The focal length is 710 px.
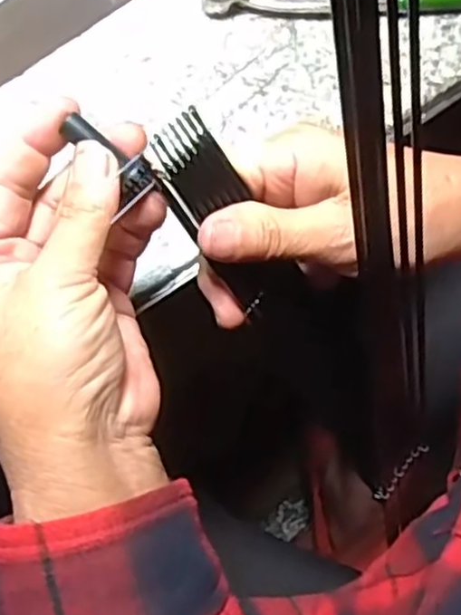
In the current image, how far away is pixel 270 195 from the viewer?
27.8 centimetres

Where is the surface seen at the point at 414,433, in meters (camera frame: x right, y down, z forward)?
(0.125, 0.086, 0.487)

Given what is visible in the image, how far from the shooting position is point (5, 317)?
0.221 meters

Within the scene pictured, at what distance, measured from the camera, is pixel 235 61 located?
0.388 meters

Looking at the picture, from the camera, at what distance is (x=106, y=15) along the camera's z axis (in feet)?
1.320

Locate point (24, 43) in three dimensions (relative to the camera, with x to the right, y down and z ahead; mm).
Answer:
(-114, -145, 384)

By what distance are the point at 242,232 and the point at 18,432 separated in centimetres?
10.8

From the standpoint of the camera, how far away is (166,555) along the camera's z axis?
23.4 cm

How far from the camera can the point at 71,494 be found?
0.719ft

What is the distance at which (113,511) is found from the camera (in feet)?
0.733

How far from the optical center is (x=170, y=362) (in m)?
0.535

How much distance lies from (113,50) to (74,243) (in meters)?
0.201

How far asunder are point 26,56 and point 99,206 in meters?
0.189

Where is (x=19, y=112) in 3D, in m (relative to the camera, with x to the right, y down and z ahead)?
(-0.115, -0.106, 0.379)

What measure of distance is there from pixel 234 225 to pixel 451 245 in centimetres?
8.5

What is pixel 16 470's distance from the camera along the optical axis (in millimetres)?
222
